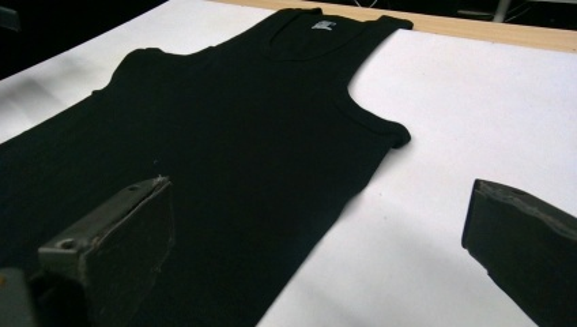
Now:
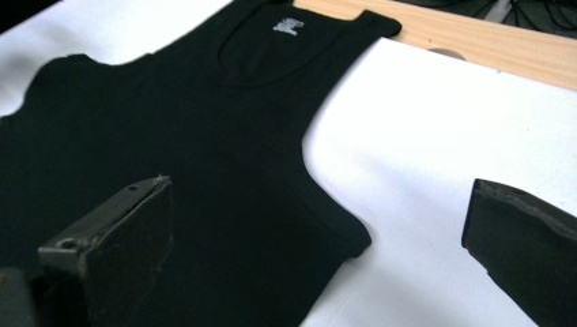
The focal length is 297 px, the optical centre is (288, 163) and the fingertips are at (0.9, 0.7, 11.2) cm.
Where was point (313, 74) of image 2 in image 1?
[349, 51]
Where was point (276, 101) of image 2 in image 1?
[322, 67]
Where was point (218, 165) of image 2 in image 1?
[280, 106]
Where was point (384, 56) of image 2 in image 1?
[403, 38]
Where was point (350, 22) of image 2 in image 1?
[372, 22]
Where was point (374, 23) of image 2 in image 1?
[391, 22]
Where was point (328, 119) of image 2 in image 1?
[366, 75]
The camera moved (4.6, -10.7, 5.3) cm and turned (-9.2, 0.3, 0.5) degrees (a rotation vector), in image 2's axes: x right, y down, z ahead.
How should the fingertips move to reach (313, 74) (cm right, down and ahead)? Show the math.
Match in image 1: (349, 51)
Lens distortion: small
Corrected for the turn = (349, 51) rotated by (9.2, -0.3, -0.5) degrees = (351, -8)
Disparity in y = -8 − 74 = -82 px
Pixels from centre = -8 − 163 = -171 px
Depth = (focal length × move down − pixels from centre × move ahead) ÷ disparity = (297 × (-10.7) − (-171) × 5.3) ÷ (-82) = (-3177.9 − (-906.3)) ÷ (-82) = -2271.6 ÷ (-82) = 27.7 cm
Right of the camera = (x − centre x) × depth ÷ focal length = (313 − 288) × 27.7 ÷ 297 = 2.3 cm
Down from the camera = (y − centre y) × depth ÷ focal length = (74 − 163) × 27.7 ÷ 297 = -8.3 cm
Offset = (right, down, depth) − fingertips = (2.3, -8.3, 27.7) − (0.9, 0.7, 11.2) = (1.4, -9.0, 16.5) cm
Is that point where the fingertips would close? no
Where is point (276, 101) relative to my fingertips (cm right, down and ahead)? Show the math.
Match in image 1: (322, 67)
Lens distortion: small
Corrected for the turn = (322, 67) rotated by (9.2, -0.3, -0.5) degrees = (322, 11)
Disparity in y = 11 − 101 = -90 px
Pixels from centre = 11 − 163 = -152 px
Depth = (focal length × move down − pixels from centre × move ahead) ÷ disparity = (297 × (-10.7) − (-152) × 5.3) ÷ (-90) = (-3177.9 − (-805.6)) ÷ (-90) = -2372.3 ÷ (-90) = 26.4 cm
Right of the camera = (x − centre x) × depth ÷ focal length = (276 − 288) × 26.4 ÷ 297 = -1.1 cm
Down from the camera = (y − centre y) × depth ÷ focal length = (101 − 163) × 26.4 ÷ 297 = -5.5 cm
Offset = (right, down, depth) − fingertips = (-1.1, -5.5, 26.4) − (0.9, 0.7, 11.2) = (-2.0, -6.2, 15.2) cm
Is that point where the fingertips would close? no
